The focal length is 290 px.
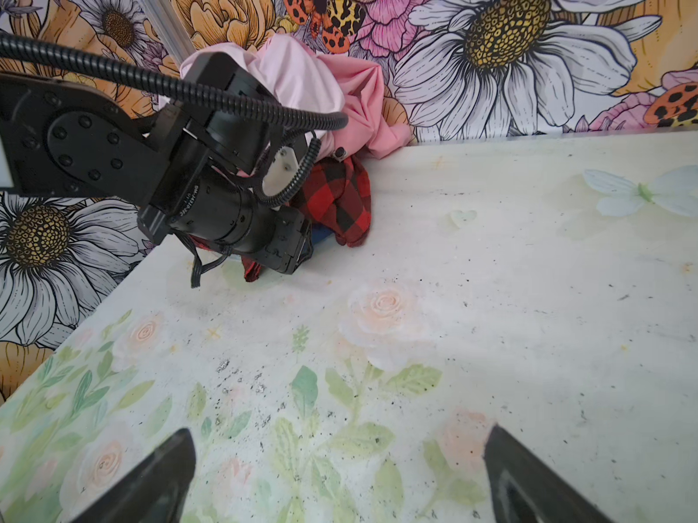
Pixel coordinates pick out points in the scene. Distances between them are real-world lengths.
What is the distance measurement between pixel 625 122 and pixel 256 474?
24.84 inches

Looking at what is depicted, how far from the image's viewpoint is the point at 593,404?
232 mm

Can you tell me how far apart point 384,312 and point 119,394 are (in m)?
0.375

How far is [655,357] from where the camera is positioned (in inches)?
9.50

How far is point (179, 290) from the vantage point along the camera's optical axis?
0.490 metres

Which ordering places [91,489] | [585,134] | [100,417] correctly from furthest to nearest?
[585,134], [100,417], [91,489]

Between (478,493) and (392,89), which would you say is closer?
(478,493)

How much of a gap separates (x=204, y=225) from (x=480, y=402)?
0.272 meters

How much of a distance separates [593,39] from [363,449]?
0.532m

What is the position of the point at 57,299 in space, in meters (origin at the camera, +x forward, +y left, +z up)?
(0.528, 0.549, -0.067)

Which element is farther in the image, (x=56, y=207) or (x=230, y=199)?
(x=56, y=207)

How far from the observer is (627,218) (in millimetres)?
329

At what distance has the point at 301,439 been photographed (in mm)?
277

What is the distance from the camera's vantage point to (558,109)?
460 mm

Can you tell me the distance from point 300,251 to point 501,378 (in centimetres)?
22.9

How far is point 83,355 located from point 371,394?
488mm

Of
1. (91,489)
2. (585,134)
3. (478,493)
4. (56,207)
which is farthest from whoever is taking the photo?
(56,207)

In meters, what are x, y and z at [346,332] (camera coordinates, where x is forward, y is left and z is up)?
(0.339, 0.004, -0.078)

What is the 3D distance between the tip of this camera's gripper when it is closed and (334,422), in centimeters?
20.8

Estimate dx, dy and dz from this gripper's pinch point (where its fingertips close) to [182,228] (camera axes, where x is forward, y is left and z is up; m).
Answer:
(0.134, 0.126, 0.079)

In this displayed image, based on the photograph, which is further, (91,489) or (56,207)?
(56,207)

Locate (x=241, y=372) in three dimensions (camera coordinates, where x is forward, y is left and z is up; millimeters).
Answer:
(346, 131, -127)

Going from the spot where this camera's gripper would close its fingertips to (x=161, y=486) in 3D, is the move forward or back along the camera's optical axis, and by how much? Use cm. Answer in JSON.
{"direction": "back", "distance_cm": 2.1}

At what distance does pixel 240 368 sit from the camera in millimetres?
350

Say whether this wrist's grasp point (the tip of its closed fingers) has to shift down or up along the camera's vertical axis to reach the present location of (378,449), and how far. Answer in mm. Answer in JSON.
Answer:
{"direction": "down", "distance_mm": 101}

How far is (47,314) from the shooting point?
0.518m

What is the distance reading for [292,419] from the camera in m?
0.292
